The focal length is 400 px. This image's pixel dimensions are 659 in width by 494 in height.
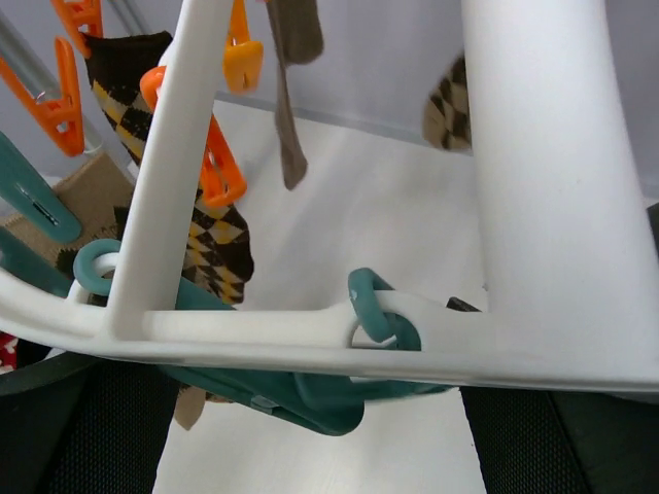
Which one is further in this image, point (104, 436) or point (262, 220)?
point (262, 220)

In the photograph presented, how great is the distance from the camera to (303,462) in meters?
0.449

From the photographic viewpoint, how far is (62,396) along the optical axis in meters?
0.074

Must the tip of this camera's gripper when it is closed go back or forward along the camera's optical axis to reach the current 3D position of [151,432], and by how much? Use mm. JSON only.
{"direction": "back", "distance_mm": 38}

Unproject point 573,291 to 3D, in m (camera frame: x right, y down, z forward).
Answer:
(0.044, 0.007, 0.071)

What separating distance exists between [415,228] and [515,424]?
1.598 feet

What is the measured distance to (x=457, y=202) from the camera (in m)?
0.582

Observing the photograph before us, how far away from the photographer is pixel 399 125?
2.144 ft

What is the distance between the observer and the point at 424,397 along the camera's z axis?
462 mm

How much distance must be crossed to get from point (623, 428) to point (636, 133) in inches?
22.97

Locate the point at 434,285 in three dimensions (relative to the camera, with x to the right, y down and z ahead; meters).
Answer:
(0.136, 0.046, 0.526)

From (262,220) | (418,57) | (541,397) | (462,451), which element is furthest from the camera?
(262,220)

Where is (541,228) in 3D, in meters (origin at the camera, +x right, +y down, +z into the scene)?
(0.041, -0.004, 0.077)

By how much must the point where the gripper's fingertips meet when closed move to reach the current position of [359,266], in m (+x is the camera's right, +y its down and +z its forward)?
(0.045, 0.001, 0.406)

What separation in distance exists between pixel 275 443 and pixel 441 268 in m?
0.299

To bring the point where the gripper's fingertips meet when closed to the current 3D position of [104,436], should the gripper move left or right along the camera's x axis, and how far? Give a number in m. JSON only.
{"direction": "left", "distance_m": 0.045}

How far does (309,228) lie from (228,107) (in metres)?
0.327

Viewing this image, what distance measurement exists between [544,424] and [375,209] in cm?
52.3

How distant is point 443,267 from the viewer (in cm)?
53.7

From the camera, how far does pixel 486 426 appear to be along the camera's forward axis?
11.2 cm

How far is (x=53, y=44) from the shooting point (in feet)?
2.014

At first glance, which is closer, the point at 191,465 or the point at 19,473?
the point at 19,473

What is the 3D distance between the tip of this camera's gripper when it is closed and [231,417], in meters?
0.398

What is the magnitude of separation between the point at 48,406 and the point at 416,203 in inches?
22.00

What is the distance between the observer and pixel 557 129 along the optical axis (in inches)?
3.19

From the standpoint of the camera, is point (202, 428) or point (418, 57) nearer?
point (202, 428)

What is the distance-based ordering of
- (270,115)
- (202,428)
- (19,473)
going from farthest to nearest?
(270,115), (202,428), (19,473)
